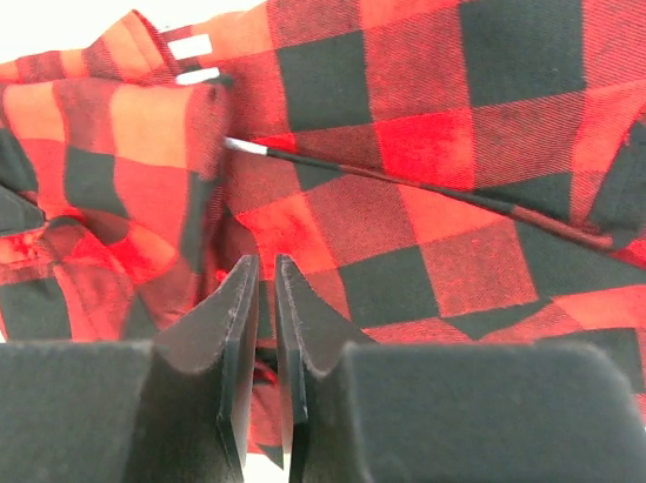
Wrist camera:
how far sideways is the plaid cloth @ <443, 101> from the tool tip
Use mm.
right: 65

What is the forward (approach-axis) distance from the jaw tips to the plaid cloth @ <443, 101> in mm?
58

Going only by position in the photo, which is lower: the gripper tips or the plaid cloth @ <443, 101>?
the gripper tips

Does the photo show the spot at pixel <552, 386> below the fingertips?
yes

